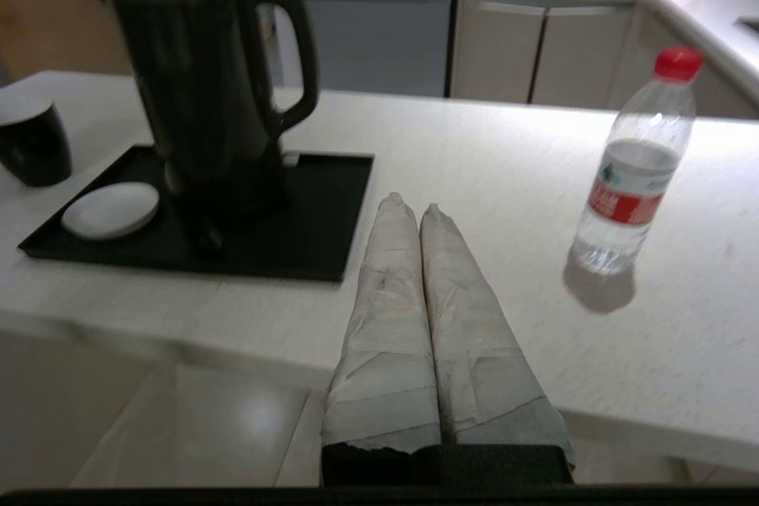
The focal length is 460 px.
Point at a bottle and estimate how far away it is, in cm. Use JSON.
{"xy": [653, 124], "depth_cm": 38.0}
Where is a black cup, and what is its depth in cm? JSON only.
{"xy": [19, 127], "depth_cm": 54.0}
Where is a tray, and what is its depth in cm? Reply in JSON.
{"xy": [294, 244], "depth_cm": 50.3}
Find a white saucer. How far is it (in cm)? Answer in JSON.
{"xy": [109, 213], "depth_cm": 54.4}
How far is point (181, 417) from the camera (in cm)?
128.4
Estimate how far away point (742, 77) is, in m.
0.970
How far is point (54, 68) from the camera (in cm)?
206.6
